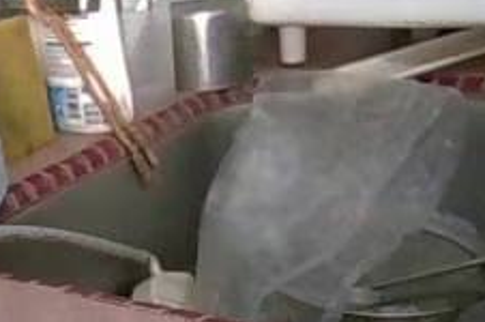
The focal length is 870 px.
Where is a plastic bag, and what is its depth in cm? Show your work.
Position in the image: (337, 166)
Opposite edges: (216, 179), (426, 221)
Size in the image = sqrt((426 - 216)**2 + (221 - 179)**2) = 214 px
Real size ~ 16.3 cm
Depth = focal length * real size / size in the image = 870 * 16.3 / 214 = 66.3 cm
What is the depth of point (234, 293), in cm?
60.8
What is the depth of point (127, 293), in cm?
64.6
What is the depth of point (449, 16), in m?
0.65
